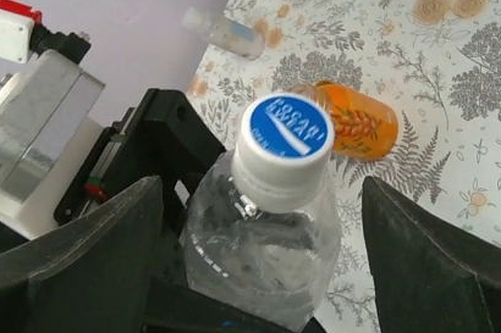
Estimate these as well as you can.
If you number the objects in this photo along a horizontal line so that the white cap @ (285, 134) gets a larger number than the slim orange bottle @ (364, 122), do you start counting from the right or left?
right

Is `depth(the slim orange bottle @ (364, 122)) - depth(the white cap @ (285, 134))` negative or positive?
positive

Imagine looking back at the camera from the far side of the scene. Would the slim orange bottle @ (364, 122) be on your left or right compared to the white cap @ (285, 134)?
left

